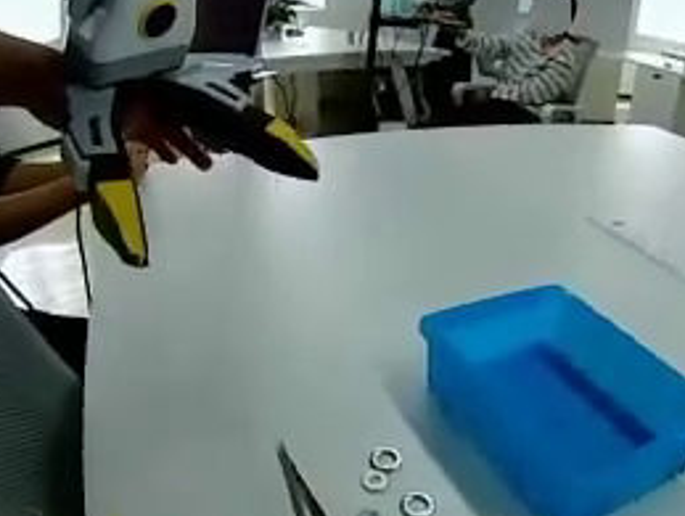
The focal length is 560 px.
Query: If I'm looking through this camera, how far away is pixel (435, 125) in centimetres?
Result: 251.1 centimetres
Query: Please tell me the depth of pixel (334, 300) as seen from the camera. In centimetres, please.
Result: 48.6 centimetres
Query: How far is pixel (136, 430) from where the picture was taken in centimetres?
Result: 35.1 centimetres
Query: In this picture, how far from the camera is pixel (107, 11) in centimetres?
Result: 28.4 centimetres
Query: So is pixel (271, 250) further from the camera than 83 centimetres, would you say?
Result: No
Query: Is distance camera to pixel (580, 1) smaller than 200 centimetres?
Result: No
